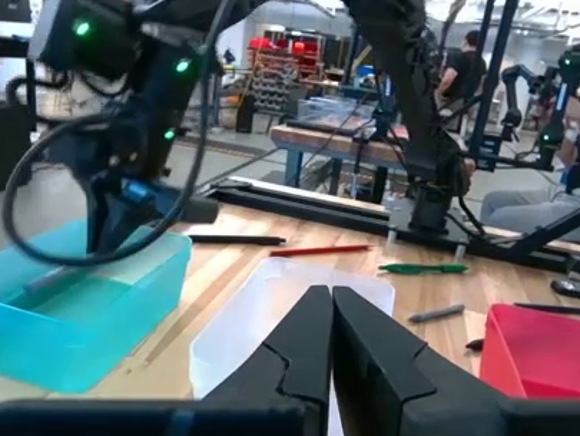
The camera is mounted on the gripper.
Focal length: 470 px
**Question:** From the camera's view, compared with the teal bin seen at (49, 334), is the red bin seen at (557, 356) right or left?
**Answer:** Right.

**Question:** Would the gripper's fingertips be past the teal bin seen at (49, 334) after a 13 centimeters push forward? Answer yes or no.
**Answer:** No.

